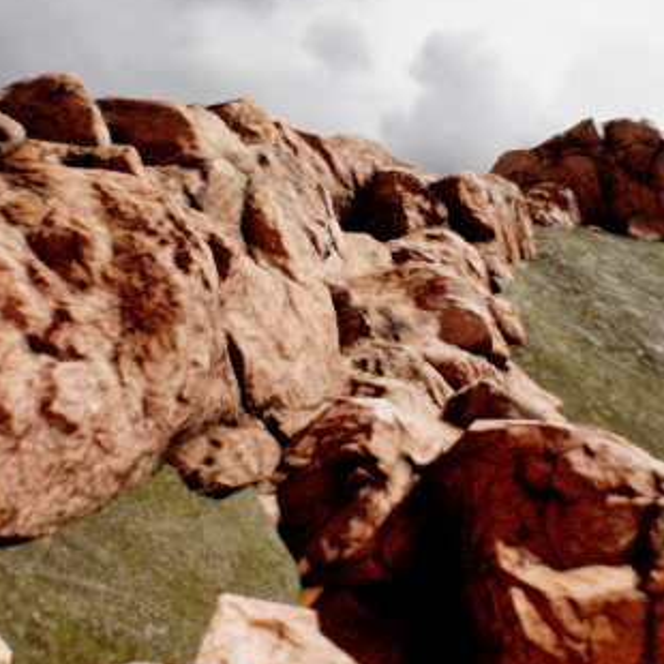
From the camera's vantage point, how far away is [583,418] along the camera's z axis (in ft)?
93.4

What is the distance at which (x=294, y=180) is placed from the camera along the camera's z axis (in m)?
26.7

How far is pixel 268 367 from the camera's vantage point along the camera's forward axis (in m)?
17.0

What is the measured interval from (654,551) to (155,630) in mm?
8027

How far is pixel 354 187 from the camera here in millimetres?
40895

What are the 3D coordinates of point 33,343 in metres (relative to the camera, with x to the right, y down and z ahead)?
(-4.98, 0.11, 12.20)

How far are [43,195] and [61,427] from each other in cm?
535

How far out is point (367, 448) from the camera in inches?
575

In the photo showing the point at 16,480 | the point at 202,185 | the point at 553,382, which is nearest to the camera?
the point at 16,480

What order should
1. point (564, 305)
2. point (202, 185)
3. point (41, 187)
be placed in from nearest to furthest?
point (41, 187) < point (202, 185) < point (564, 305)

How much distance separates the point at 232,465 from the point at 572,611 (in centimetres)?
665

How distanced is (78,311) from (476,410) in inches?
497

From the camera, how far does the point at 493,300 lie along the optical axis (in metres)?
33.5

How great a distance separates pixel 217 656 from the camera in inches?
417

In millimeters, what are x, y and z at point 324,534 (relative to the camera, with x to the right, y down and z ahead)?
(-70, 3693, 13534)

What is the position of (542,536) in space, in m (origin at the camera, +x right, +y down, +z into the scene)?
(3.74, 3.50, 12.28)

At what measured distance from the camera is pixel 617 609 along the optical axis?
11049 mm

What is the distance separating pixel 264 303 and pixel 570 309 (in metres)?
25.6

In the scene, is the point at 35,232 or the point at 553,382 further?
the point at 553,382

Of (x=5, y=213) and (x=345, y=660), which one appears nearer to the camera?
(x=345, y=660)

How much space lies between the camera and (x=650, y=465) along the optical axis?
1314cm

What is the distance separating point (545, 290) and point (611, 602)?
101 ft

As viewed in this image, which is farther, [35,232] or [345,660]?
[35,232]
